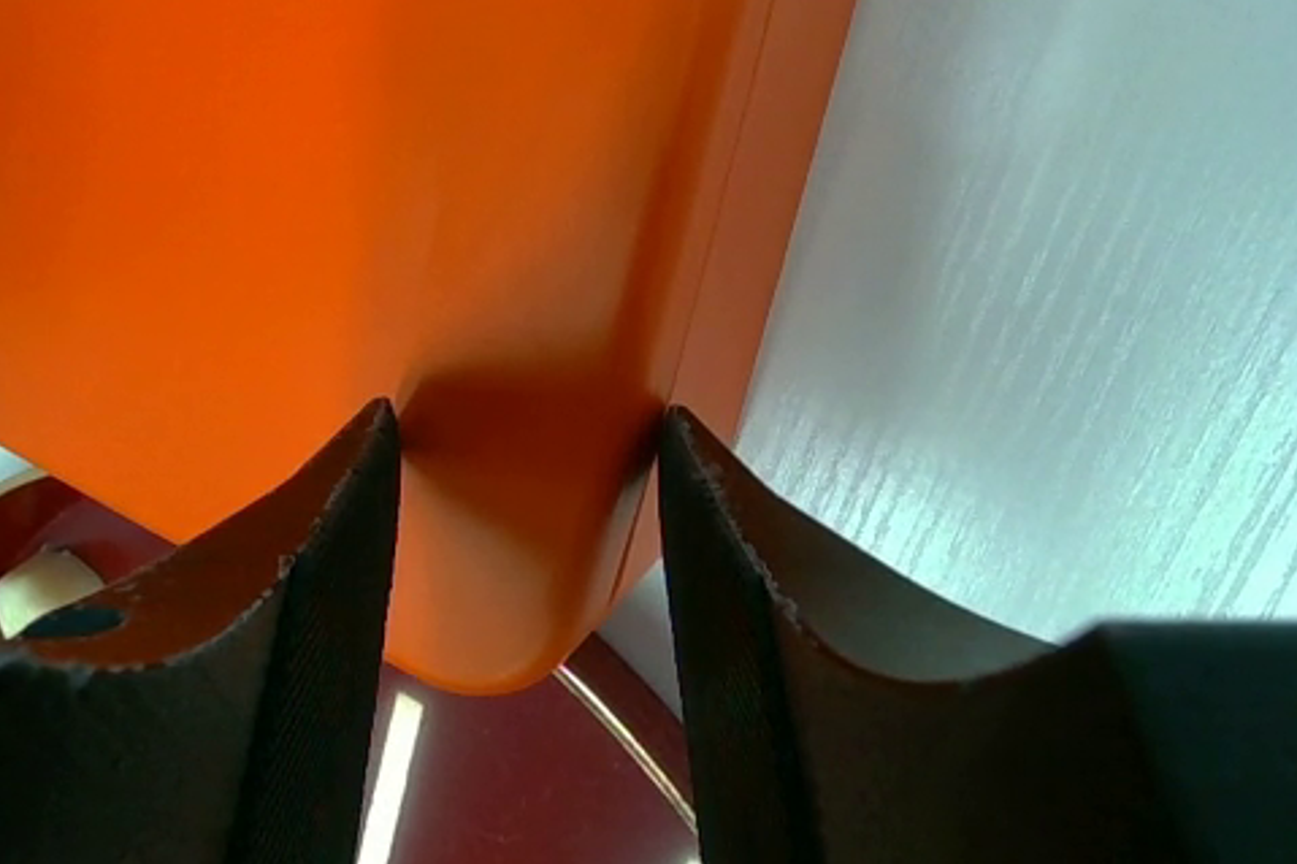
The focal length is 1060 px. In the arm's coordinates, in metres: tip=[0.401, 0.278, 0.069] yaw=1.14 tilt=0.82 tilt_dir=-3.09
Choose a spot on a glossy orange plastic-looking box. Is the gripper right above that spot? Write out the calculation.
Glossy orange plastic-looking box: at (304, 36)
Where the gripper would land: (531, 432)
Gap right in the picture ≈ -0.030 m
Gap up in the picture ≈ 0.055 m
Picture right, in the arm's axes = (cos(yaw), sin(yaw)) = (cos(1.14), sin(1.14)) = (0.418, 0.909)
Picture up, in the arm's axes = (-sin(yaw), cos(yaw)) = (-0.909, 0.418)
Move = gap right × picture right + gap up × picture up = -0.030 × (0.418, 0.909) + 0.055 × (-0.909, 0.418) = (-0.063, -0.004) m
New position = tip + move = (0.401, 0.278) + (-0.063, -0.004) = (0.338, 0.274) m
Length of the move = √((-0.063)² + (-0.004)²) = 0.063 m
Lined up (within 0.02 m)? 0.063 ≥ 0.02, so no
